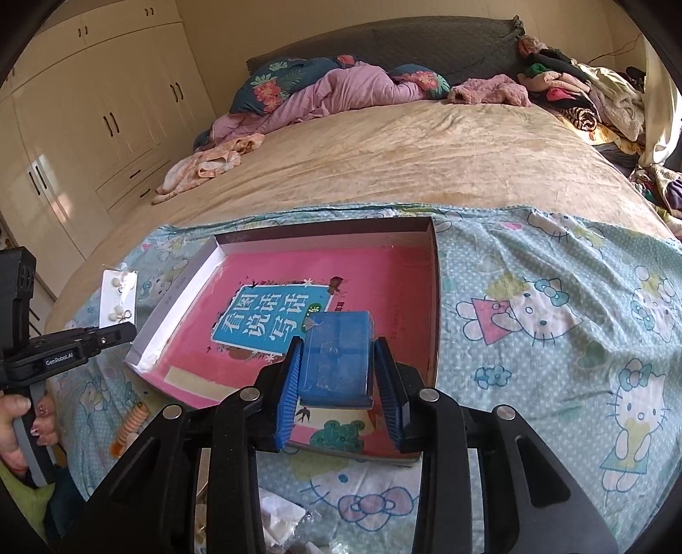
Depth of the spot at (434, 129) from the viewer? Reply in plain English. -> It's 62.5 centimetres away.
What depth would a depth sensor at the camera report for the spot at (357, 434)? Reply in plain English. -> 15.8 centimetres.
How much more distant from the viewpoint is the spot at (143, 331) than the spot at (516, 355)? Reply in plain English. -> The spot at (143, 331) is 7.6 centimetres farther back.
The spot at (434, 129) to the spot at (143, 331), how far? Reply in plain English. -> Straight line: 80.4 centimetres.
